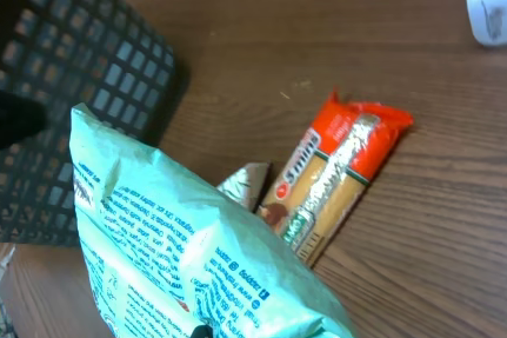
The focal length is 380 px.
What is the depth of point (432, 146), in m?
0.33
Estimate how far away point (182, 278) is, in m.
0.10
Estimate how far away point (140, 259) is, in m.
0.11
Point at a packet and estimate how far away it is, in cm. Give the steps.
Location: (349, 138)
Edge pixels: (297, 147), (361, 191)
Size in pixels = sqrt((361 - 297)**2 + (191 - 147)**2) = 78 px
Actual size ~ 7.6 cm
Distance from the camera = focal length * actual size / size in pixels = 380 * 7.6 / 78 = 37.0 cm
